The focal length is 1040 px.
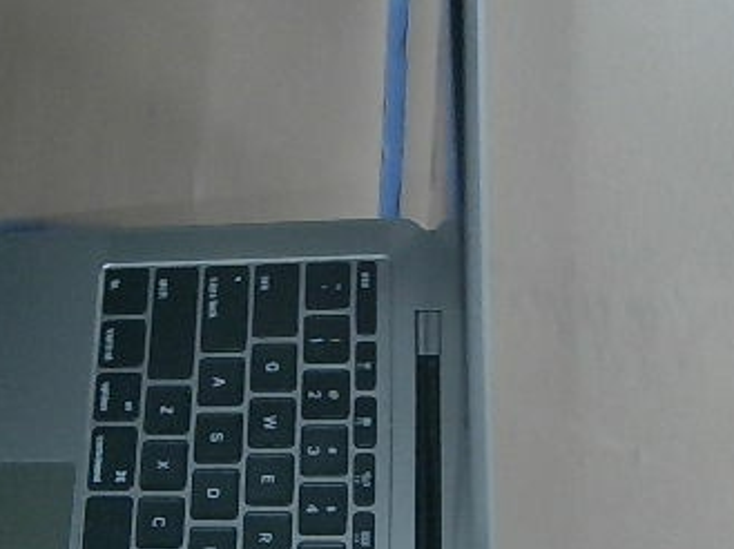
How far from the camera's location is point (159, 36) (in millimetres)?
436

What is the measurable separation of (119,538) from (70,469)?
0.030m

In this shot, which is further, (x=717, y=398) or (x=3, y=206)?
(x=717, y=398)

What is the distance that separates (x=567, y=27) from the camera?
0.469 meters

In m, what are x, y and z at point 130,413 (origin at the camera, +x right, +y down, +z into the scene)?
(-0.083, 0.049, 0.373)

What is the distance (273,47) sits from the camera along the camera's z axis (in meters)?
0.444

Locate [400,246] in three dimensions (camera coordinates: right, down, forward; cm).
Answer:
(1.2, -1.0, 37.3)

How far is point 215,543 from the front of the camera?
356 mm

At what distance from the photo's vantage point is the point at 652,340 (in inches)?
17.41

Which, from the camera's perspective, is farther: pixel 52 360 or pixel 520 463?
pixel 520 463

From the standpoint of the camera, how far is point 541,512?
0.418 m

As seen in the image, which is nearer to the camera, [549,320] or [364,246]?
[364,246]

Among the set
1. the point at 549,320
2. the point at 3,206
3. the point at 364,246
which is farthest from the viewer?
the point at 549,320

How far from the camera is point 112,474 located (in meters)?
0.368

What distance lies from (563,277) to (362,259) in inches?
4.30

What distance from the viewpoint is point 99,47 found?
431 millimetres

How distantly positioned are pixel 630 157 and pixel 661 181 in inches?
0.70

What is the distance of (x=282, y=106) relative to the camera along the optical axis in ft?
1.439

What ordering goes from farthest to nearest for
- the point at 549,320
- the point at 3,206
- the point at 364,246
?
the point at 549,320 > the point at 3,206 > the point at 364,246

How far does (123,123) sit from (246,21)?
0.069m

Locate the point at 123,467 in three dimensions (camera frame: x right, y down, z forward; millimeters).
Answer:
(-85, 67, 368)

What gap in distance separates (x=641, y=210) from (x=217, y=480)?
0.721 feet

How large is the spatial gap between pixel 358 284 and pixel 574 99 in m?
0.156
